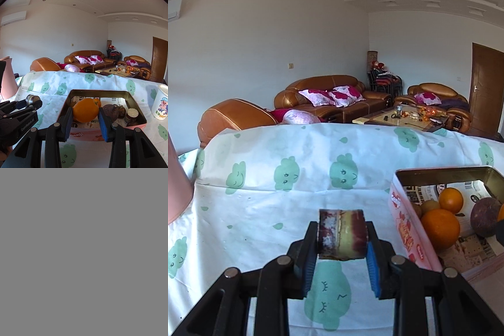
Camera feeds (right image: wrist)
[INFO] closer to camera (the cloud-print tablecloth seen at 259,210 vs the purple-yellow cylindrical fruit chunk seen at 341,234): purple-yellow cylindrical fruit chunk
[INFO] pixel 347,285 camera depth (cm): 13.4
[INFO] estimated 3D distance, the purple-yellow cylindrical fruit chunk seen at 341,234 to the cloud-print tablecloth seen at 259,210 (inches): 6.8
